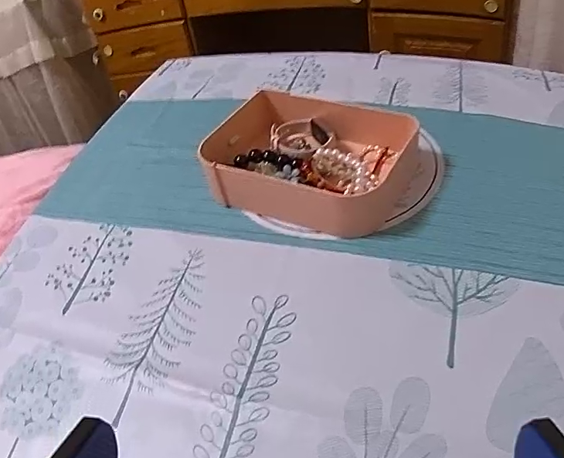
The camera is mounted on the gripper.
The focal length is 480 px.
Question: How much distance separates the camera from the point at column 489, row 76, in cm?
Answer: 54.5

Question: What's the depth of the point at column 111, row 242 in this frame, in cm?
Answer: 42.8

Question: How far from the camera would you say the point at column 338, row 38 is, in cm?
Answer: 123.7

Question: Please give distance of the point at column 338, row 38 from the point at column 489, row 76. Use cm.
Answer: 77.6

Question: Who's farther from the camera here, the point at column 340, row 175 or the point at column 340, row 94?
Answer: point at column 340, row 94

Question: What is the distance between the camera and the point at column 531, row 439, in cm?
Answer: 9.1

